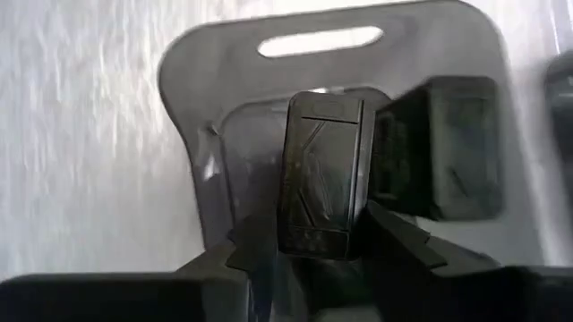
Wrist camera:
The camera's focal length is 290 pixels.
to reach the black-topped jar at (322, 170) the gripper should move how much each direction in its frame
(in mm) right: 1 millimetre, then up: 19 millimetres, then back: 5 millimetres
